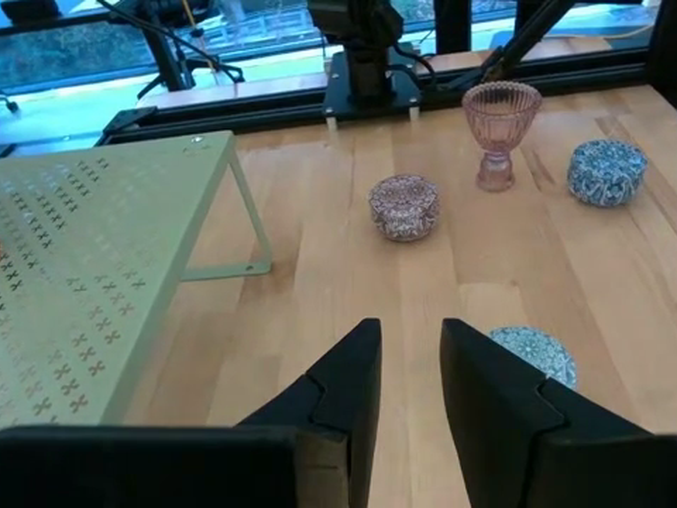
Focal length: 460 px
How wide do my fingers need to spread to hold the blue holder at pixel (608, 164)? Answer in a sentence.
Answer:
The width across the blue holder at pixel (608, 164) works out to 6.0 cm.
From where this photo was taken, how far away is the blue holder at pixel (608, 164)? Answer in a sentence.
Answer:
The blue holder at pixel (608, 164) has a depth from the camera of 41.2 cm.
